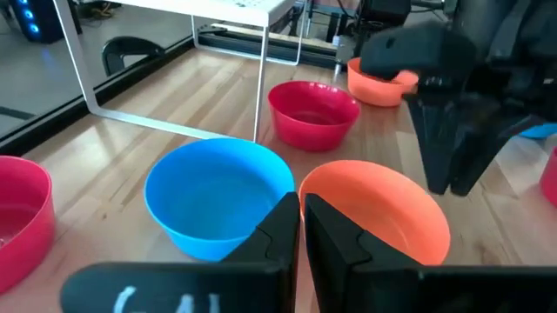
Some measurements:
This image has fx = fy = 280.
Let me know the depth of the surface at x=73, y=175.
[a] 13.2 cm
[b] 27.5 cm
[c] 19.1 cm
b
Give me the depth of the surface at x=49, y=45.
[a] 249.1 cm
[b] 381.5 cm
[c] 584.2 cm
a
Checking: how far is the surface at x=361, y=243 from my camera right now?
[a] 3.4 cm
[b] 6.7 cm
b
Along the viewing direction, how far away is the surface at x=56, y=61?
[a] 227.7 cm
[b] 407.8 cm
a
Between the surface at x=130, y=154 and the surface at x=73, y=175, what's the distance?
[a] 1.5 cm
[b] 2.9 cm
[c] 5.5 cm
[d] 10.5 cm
c
